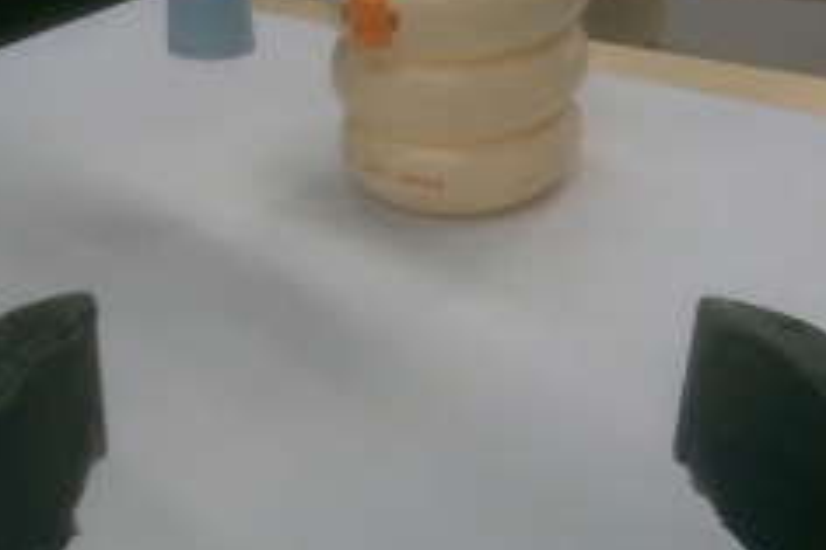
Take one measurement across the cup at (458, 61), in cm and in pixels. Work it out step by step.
Physical size: about 9.6 cm
Edges: (334, 61), (586, 61)
Size in the image = 586 - 334 = 252 px
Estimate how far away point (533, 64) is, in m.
0.277
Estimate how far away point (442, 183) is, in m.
0.297
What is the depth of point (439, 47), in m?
0.268
